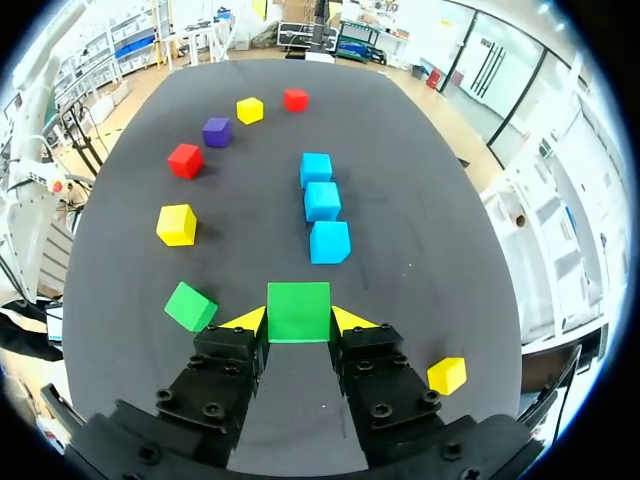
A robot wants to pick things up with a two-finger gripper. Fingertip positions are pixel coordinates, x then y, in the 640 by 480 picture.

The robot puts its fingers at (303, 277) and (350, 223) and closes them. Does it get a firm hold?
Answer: Yes

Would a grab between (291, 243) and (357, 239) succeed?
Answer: Yes

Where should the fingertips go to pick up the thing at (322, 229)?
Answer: [[298, 248], [352, 246]]

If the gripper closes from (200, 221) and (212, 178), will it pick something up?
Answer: No

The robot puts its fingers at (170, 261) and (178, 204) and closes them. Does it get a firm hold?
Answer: Yes

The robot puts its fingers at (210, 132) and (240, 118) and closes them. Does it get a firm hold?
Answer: No

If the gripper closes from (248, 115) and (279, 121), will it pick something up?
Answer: No

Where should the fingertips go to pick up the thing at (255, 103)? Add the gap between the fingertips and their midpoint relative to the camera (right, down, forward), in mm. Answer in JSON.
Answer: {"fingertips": [[235, 120], [263, 109]], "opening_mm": 53, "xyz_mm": [-87, -185, 286]}

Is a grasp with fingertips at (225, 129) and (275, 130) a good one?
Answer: No

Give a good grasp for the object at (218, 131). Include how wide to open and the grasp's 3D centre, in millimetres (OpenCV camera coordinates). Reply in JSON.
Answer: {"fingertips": [[201, 136], [235, 137]], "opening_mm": 54, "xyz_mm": [-122, -133, 255]}

